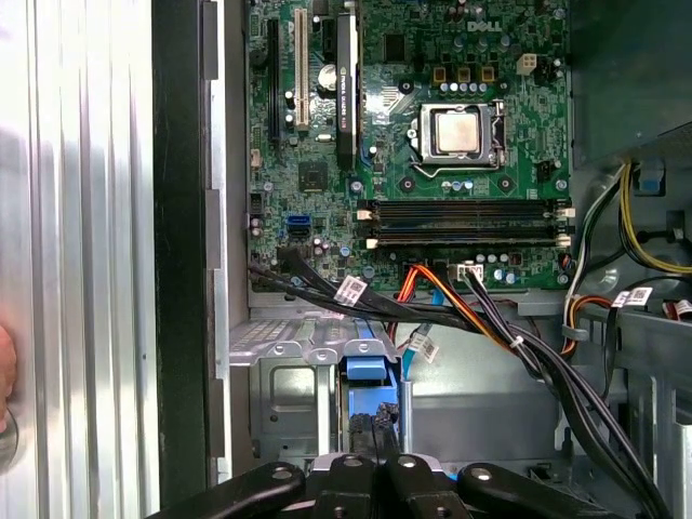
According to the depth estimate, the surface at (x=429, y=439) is 0.342m from the camera.
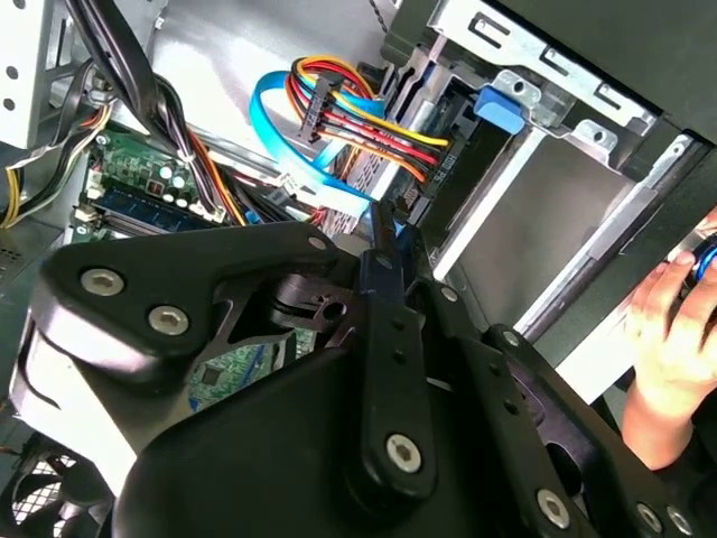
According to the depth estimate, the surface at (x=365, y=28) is 0.272m from the camera.
